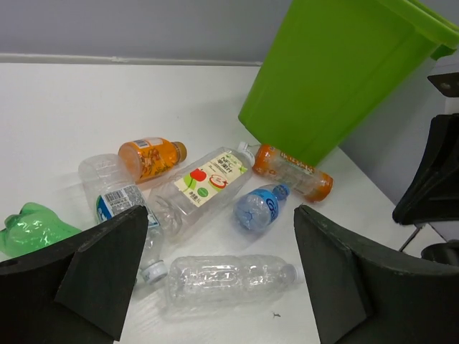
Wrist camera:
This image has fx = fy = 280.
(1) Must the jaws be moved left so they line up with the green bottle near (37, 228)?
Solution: yes
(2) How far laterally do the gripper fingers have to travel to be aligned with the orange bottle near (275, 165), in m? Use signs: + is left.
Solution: -0.096
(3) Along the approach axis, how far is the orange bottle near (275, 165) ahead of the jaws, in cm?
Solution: 29.9
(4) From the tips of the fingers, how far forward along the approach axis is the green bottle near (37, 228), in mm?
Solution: 65
